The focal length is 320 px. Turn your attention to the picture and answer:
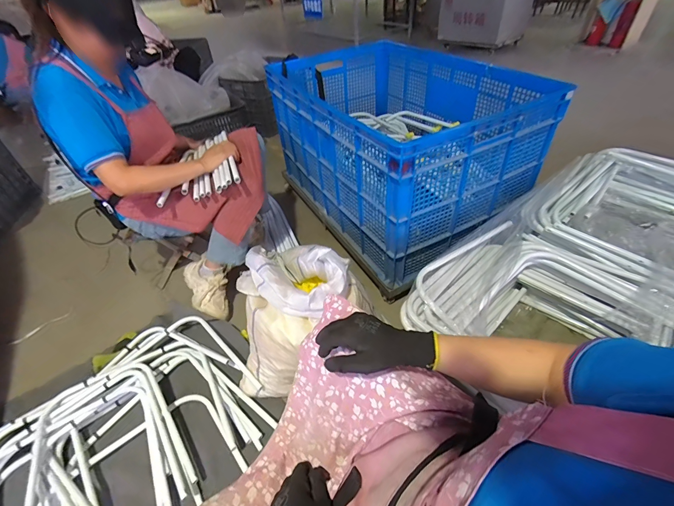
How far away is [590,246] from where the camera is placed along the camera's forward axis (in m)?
0.869

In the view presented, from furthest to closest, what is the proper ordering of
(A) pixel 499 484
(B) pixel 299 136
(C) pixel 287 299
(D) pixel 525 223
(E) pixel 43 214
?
(E) pixel 43 214 > (B) pixel 299 136 > (D) pixel 525 223 > (C) pixel 287 299 > (A) pixel 499 484

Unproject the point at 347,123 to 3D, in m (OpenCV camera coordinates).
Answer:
(0.032, -0.383, 0.940)

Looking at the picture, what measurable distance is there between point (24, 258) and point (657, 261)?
247.1 cm

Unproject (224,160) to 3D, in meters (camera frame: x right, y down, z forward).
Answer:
(-0.366, -0.300, 1.032)

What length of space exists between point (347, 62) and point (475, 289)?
146.9cm

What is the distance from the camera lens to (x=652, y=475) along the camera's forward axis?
175mm

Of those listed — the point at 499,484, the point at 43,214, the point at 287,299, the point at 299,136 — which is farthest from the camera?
the point at 43,214

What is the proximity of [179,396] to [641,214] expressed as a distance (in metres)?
1.676

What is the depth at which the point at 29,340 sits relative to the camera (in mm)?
1183

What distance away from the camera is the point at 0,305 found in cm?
135.2

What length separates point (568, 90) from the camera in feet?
3.303

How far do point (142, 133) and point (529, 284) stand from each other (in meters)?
1.292

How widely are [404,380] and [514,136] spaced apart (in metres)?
0.899

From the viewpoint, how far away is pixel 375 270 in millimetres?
1241

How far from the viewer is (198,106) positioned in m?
1.795

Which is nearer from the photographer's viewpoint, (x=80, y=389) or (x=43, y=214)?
(x=80, y=389)

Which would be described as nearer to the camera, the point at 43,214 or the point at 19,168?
the point at 43,214

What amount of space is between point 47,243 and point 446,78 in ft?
7.086

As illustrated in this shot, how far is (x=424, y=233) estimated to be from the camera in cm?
107.1

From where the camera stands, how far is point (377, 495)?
1.354 ft

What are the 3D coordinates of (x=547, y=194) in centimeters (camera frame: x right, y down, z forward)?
(75.8, -21.2, 114.2)

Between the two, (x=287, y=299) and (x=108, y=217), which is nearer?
(x=287, y=299)
